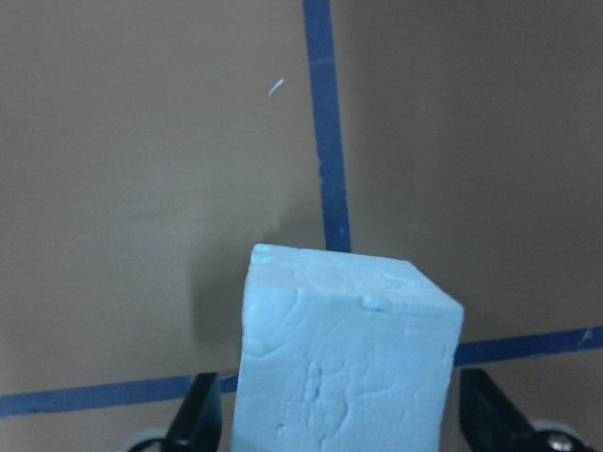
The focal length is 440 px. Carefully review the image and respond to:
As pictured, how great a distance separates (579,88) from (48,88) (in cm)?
20.2

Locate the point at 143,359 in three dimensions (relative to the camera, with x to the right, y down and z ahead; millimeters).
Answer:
(-66, 55, 178)

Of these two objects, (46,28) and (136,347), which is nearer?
(46,28)

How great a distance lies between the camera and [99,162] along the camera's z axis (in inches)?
6.49

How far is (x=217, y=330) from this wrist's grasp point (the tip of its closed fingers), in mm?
53

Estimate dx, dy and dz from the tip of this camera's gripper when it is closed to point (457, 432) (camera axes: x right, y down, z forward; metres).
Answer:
(0.055, 0.033, 0.030)

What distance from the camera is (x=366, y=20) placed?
6.34 inches

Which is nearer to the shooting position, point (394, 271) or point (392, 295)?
point (392, 295)

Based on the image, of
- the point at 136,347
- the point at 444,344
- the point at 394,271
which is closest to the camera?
the point at 444,344

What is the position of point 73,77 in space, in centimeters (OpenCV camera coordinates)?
(-8.5, -5.4, 16.0)

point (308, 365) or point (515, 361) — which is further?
point (515, 361)

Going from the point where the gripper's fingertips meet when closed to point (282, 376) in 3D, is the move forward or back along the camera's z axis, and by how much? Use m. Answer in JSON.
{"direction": "back", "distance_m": 0.041}

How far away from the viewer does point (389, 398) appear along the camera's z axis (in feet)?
0.397

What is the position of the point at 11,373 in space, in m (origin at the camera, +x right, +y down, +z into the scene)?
(-0.120, 0.060, 0.176)

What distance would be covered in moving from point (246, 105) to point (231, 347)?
0.317ft

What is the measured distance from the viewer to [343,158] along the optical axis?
0.169 meters

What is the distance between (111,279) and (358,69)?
12.6 centimetres

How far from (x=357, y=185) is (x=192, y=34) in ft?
0.272

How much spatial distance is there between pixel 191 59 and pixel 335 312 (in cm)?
10.7

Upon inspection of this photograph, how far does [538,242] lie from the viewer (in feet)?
0.584

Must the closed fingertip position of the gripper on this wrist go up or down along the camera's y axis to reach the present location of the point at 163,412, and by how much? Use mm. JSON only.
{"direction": "down", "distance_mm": 20}

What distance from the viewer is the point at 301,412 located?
0.398 ft

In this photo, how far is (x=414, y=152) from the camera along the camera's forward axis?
17.0 cm

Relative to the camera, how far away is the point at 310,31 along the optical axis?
0.161 meters

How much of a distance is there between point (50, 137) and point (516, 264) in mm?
189

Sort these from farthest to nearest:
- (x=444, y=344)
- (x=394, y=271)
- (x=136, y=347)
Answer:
(x=136, y=347) > (x=394, y=271) > (x=444, y=344)

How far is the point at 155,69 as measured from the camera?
16.1 centimetres
